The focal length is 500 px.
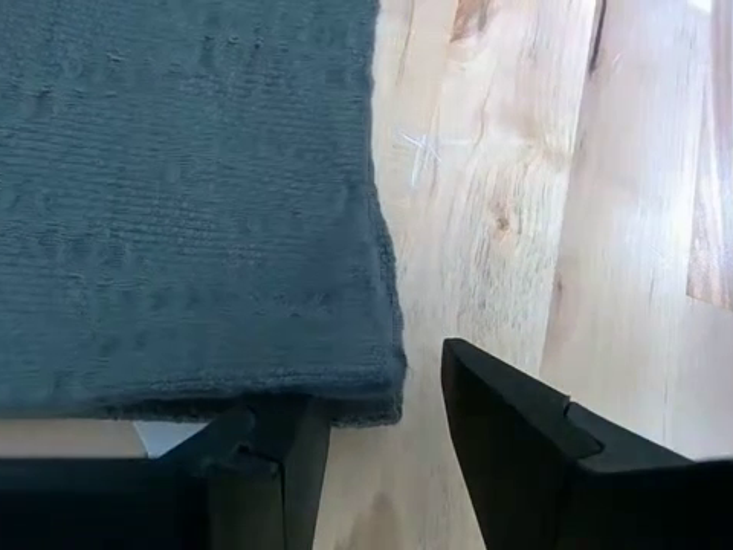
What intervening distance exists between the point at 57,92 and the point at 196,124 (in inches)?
1.11

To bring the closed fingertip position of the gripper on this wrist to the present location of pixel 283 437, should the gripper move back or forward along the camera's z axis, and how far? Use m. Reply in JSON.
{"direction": "back", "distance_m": 0.047}

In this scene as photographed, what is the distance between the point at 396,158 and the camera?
0.126m

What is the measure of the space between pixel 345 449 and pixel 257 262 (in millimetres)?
46

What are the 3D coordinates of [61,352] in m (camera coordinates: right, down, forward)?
(-0.057, 0.014, 0.090)

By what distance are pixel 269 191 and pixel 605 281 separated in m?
0.095

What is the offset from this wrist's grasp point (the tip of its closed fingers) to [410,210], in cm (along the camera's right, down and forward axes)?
(0.5, -3.6, 1.5)

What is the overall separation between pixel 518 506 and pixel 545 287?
0.238ft

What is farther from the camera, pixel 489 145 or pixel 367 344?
pixel 489 145

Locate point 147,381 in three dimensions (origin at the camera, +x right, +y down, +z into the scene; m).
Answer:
(-0.042, 0.020, 0.092)

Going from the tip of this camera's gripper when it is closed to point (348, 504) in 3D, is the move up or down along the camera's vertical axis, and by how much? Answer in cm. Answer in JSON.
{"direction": "down", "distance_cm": 3.1}

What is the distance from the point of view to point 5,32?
0.098 meters

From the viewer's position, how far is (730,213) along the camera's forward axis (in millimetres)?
159

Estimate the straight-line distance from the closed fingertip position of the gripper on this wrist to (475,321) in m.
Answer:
0.028

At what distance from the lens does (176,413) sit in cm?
9.5

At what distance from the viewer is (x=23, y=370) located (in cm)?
8.7

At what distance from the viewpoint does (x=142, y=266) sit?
9.7 centimetres

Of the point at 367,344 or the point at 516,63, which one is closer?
the point at 367,344

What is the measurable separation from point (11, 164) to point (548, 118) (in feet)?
0.437

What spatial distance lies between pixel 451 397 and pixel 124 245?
0.236ft

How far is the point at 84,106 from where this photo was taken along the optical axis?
0.100m

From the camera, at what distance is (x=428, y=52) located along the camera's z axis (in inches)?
5.28

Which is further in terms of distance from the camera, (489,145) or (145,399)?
(489,145)

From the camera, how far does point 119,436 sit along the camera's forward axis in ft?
0.310

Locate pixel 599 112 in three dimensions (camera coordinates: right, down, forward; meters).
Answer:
(0.069, -0.048, 0.149)
